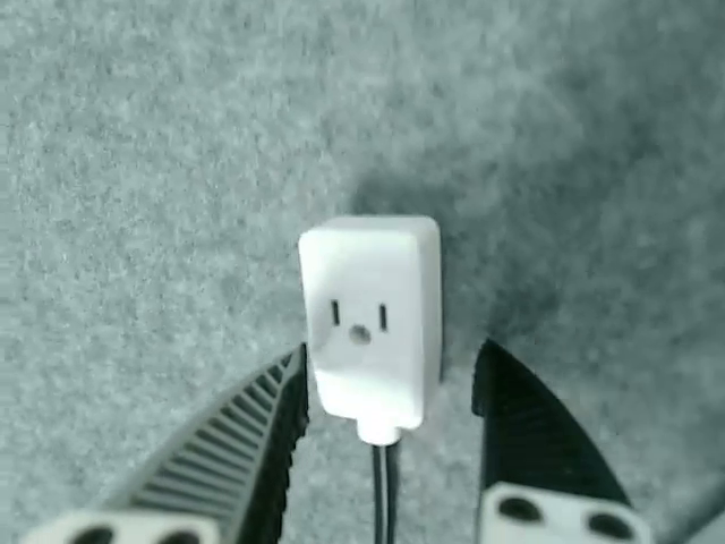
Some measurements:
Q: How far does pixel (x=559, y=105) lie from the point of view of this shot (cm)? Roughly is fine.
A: 13 cm from the camera.
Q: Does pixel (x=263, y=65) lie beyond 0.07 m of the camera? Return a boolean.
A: true
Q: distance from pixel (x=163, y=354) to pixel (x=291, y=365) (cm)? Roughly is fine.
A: I get 10 cm.
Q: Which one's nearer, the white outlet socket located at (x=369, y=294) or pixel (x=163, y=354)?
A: The nearer one is the white outlet socket located at (x=369, y=294).
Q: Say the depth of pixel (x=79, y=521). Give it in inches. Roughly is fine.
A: Roughly 3 in.
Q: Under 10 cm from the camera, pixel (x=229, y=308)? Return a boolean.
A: false
